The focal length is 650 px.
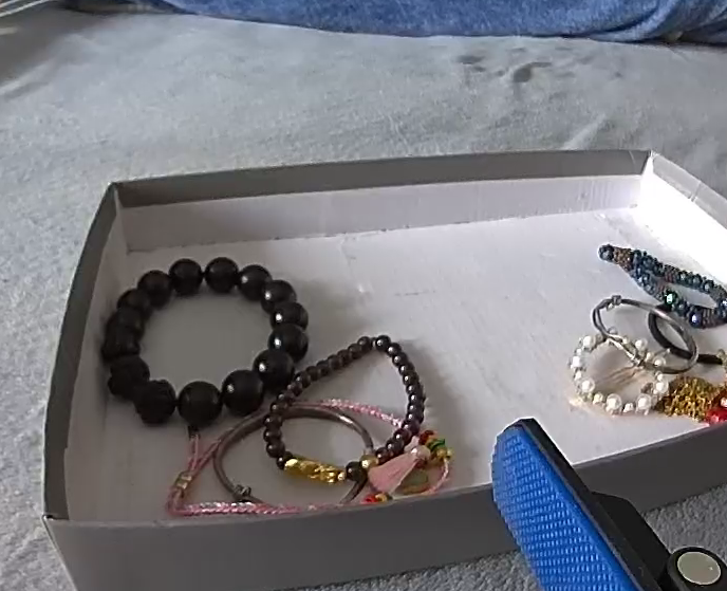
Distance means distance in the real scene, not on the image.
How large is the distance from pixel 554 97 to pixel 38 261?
44.2 cm

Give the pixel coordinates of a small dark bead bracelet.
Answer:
(347, 391)

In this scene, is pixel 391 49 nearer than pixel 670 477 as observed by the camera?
No

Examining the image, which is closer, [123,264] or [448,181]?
[123,264]

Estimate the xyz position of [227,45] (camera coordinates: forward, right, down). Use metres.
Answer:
(0.651, -0.139, -0.267)

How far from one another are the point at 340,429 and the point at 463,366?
5.7cm

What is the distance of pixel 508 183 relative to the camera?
1.070ft

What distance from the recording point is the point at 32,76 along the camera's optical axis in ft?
1.73

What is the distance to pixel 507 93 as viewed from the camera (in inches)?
21.07

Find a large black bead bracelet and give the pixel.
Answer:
[204, 342]

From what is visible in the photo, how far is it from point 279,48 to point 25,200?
0.39m

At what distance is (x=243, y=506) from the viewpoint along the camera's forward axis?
0.17 m

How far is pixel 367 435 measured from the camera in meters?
0.20

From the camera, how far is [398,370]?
0.23 m

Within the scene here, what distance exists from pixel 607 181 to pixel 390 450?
22.5cm

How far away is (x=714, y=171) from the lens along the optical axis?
44.1cm

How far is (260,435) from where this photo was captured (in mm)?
203

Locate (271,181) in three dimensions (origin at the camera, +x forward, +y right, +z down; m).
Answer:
(0.295, -0.042, -0.053)

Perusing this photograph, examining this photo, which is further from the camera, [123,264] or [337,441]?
[123,264]
